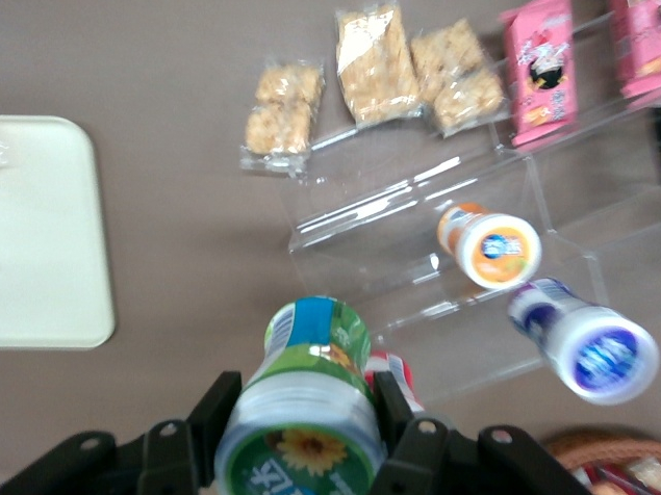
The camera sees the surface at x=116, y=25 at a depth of 16.2 in.
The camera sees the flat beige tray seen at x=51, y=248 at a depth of 18.3 in.
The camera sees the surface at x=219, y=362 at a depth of 19.5 in.
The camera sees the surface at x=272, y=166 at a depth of 15.8 in.
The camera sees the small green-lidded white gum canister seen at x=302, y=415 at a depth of 4.5 in.
